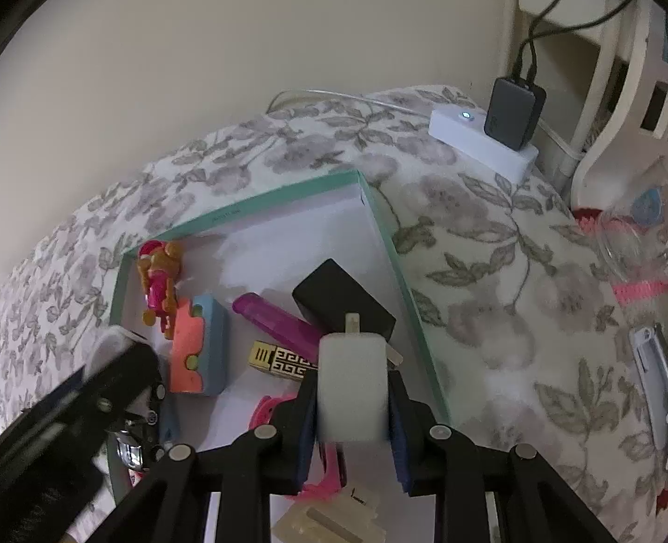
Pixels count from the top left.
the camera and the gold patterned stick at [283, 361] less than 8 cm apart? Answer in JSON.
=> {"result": false}
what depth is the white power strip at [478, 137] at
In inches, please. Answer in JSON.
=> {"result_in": 9.3}
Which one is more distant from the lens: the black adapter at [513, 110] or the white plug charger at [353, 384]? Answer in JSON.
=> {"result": "black adapter"}
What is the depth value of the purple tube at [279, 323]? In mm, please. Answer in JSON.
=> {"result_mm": 178}
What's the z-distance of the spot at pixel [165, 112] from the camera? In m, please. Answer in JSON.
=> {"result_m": 0.344}
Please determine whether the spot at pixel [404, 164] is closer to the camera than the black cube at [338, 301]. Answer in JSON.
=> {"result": false}
